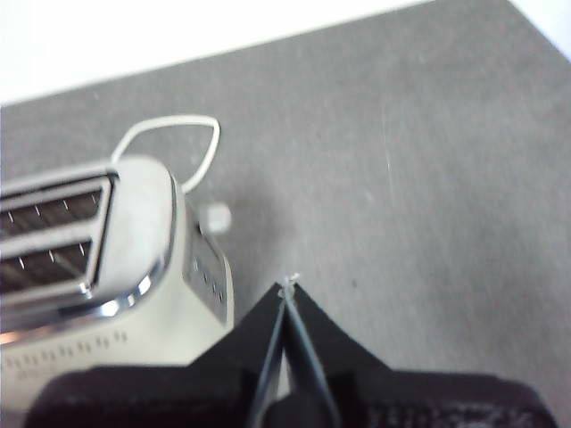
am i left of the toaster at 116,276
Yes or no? No.
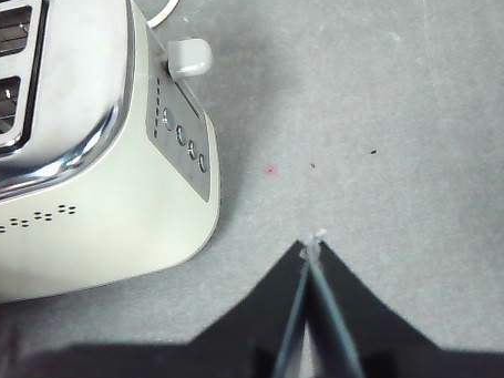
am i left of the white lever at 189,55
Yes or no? No.
